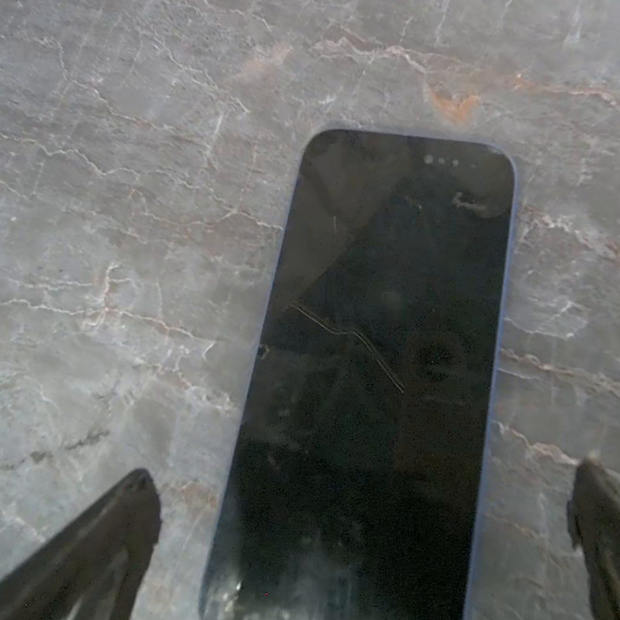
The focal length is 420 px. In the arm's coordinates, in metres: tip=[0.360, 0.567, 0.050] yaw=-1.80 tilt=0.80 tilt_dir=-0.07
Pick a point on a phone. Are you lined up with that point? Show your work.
Phone: at (384, 360)
Spot straight below the gripper: (372, 476)
Gap right in the picture ≈ 0.004 m
Gap up in the picture ≈ 0.030 m
Picture right, in the arm's axes = (cos(yaw), sin(yaw)) = (cos(-1.80), sin(-1.80)) = (-0.227, -0.974)
Picture up, in the arm's axes = (-sin(yaw), cos(yaw)) = (0.974, -0.227)
Move = gap right × picture right + gap up × picture up = 0.004 × (-0.227, -0.974) + 0.030 × (0.974, -0.227) = (0.028, -0.011) m
New position = tip + move = (0.360, 0.567) + (0.028, -0.011) = (0.388, 0.556) m
Length of the move = √(0.028² + (-0.011)²) = 0.030 m
Lined up (within 0.02 m)? 0.030 ≥ 0.02, so no
